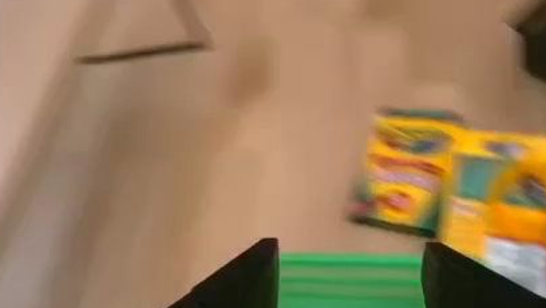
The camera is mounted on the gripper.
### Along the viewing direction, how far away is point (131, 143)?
19.5 in.

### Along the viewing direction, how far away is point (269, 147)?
17.4 in.

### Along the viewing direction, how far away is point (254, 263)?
3.5 in.

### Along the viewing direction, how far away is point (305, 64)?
19.8 in.

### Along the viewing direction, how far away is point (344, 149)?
16.4 in.

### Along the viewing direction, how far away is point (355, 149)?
16.3 in.

